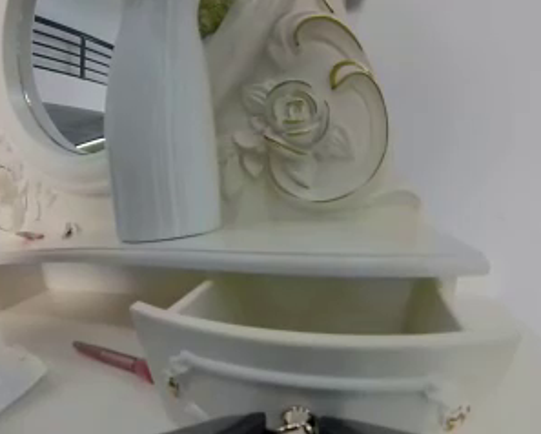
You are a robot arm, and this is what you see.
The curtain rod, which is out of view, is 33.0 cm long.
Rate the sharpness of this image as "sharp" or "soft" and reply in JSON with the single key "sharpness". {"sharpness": "soft"}
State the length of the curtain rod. 33.0 cm
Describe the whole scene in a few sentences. A cream piece of furniture resembling a dressing table stands against a pale wall, with an open, empty-looking drawer at the front. A tall whitish vase stands on the shelf above it, near a mirror and a carved rose decoration with gold trim. A red, pen-like object lies on the surface to the left of the drawer.
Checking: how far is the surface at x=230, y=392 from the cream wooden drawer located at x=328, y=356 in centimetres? About 4.8cm.
